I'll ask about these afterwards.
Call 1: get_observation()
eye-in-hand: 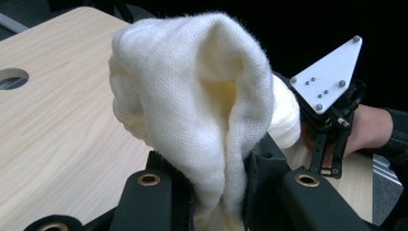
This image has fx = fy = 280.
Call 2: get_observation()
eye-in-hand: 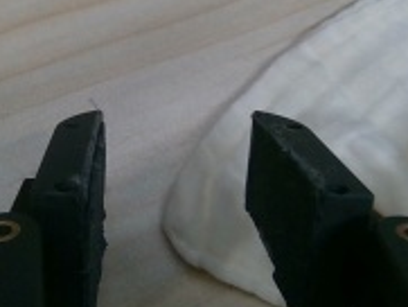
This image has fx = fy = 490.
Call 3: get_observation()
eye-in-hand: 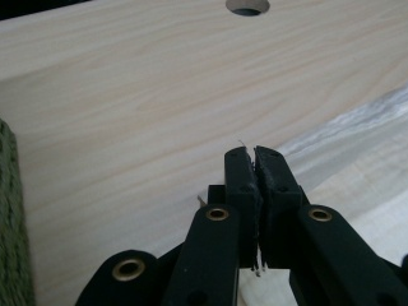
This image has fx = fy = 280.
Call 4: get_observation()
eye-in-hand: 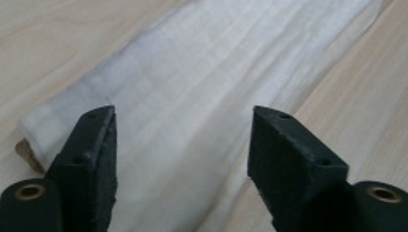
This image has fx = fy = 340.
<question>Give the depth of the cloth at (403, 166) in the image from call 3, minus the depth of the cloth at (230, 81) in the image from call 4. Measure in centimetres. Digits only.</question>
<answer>2.6</answer>
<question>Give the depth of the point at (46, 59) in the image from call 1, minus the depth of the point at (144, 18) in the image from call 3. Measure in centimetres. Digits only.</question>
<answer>13.1</answer>
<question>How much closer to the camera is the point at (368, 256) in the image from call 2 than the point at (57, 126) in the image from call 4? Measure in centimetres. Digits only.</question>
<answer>4.1</answer>
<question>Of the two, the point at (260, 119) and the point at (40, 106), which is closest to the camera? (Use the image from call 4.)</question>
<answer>point at (260, 119)</answer>
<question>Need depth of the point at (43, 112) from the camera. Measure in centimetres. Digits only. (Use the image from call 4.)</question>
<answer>12.6</answer>
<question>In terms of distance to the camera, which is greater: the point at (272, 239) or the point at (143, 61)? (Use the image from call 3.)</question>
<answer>point at (143, 61)</answer>
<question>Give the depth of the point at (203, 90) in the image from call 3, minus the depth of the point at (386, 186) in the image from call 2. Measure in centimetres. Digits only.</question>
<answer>9.9</answer>
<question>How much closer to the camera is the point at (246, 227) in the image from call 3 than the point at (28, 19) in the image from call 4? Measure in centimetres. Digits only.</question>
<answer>7.2</answer>
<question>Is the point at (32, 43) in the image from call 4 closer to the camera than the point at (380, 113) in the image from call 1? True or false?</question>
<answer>True</answer>
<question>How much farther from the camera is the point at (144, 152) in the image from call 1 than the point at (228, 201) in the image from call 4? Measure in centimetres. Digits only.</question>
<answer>21.1</answer>
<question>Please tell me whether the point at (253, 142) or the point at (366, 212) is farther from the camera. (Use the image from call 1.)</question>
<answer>point at (366, 212)</answer>
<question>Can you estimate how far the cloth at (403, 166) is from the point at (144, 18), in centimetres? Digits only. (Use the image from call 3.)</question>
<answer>27.5</answer>
